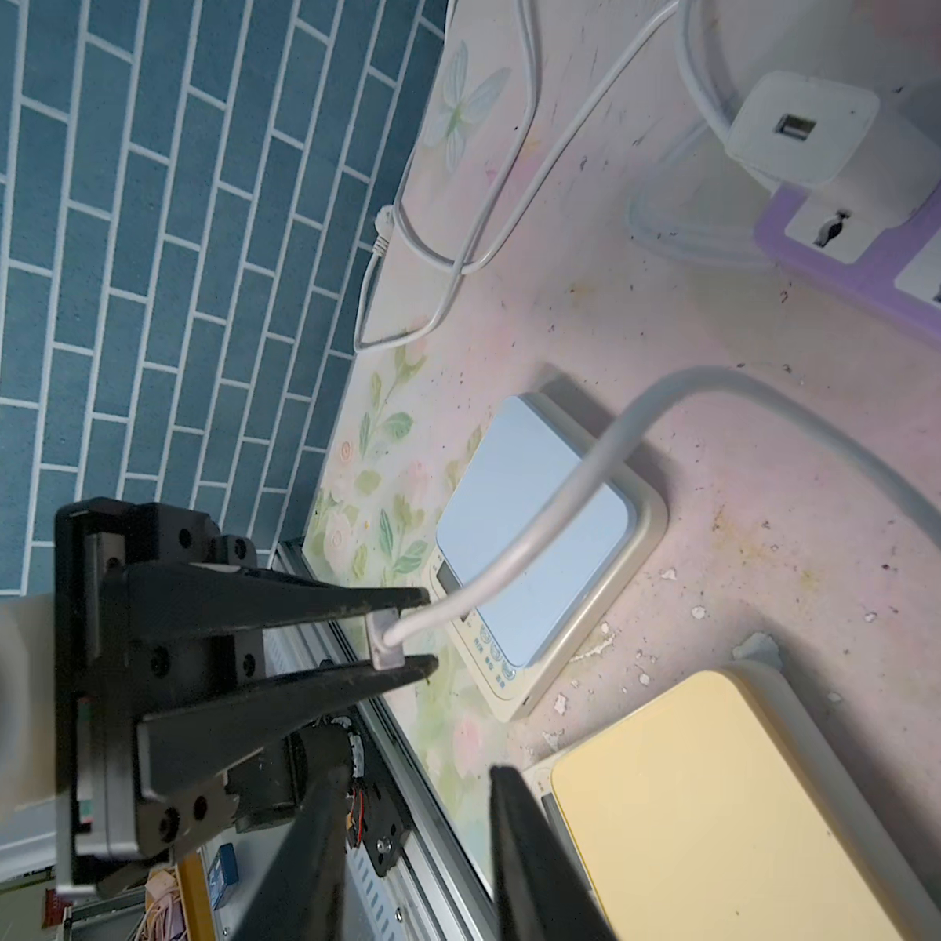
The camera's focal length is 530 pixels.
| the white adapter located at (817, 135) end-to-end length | 7.3 centimeters |
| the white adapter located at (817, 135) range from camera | 17.3 centimeters |
